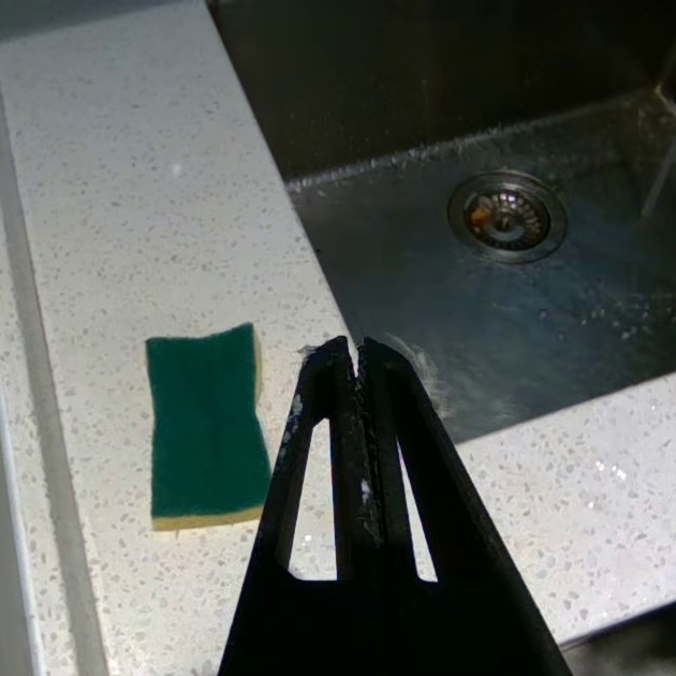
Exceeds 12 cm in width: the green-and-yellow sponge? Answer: no
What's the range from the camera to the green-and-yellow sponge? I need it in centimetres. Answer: 33.8
